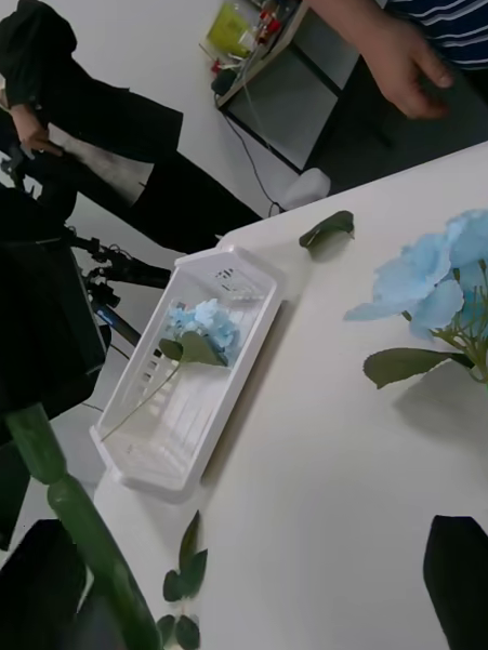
Q1. Determine whether the spot at pixel (x=113, y=434) or the spot at pixel (x=262, y=44) is closer to the camera.
A1. Going with the spot at pixel (x=113, y=434).

Q2. What is the distance between the camera and the spot at pixel (x=268, y=145)?
A2. Roughly 2.56 m.

Q3. What's the z-distance of the spot at pixel (x=161, y=66) from the camera?
A3. 2.25 m from the camera.

Q4. I want to know how far the spot at pixel (x=334, y=168) is from the camera.
A4. I'd say 2.43 m.

Q5. What's the depth to the spot at pixel (x=248, y=73)?
A5. That's 2.09 m.

Q6. how far is the spot at pixel (x=117, y=237) from the spot at pixel (x=262, y=44) in real life
A6. They're about 1.23 m apart.

Q7. From where this photo was taken, how far away is the spot at pixel (x=117, y=237)?
A7. That's 2.32 m.

